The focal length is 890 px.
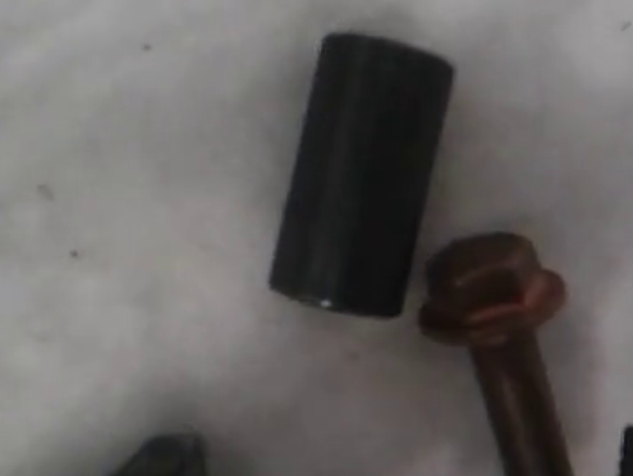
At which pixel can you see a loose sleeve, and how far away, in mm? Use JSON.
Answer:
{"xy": [359, 173], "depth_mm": 109}

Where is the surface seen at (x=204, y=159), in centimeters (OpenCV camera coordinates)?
(-1.5, -1.0, 11.9)

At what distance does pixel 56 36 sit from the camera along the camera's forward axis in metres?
0.113

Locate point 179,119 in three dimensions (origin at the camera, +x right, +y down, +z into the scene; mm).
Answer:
(-18, -15, 118)

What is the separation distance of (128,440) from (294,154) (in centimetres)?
4.5

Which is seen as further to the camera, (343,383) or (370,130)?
(343,383)

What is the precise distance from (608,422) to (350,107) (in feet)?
0.235

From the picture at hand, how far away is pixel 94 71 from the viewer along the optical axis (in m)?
0.115

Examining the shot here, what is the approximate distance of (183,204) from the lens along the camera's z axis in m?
0.120

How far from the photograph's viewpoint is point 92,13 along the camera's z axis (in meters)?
0.113

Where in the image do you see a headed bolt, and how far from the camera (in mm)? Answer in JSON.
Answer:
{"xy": [518, 392], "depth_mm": 126}

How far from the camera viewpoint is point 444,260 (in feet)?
0.418

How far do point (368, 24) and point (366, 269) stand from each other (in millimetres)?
35

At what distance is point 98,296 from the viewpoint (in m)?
0.119

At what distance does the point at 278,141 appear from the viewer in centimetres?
12.1

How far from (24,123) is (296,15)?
0.037 meters

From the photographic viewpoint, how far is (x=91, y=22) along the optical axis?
11.4cm

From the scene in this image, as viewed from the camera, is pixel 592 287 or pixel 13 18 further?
pixel 592 287
